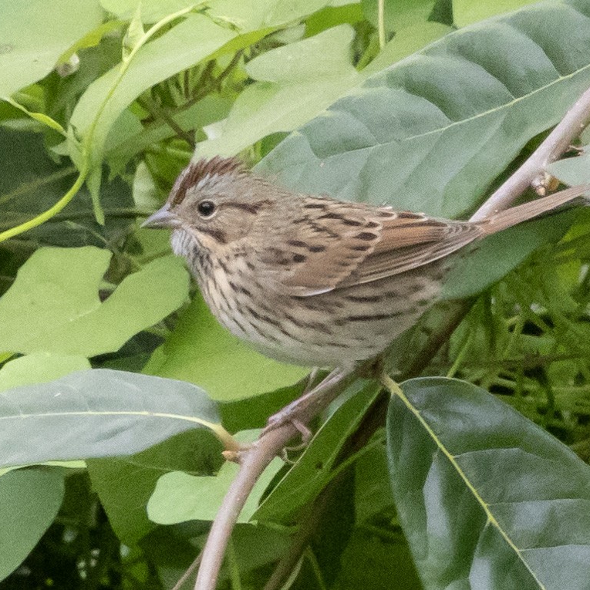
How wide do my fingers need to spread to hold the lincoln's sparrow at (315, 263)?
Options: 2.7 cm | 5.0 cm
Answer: 5.0 cm
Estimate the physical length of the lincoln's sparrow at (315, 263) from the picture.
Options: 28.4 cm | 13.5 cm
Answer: 13.5 cm
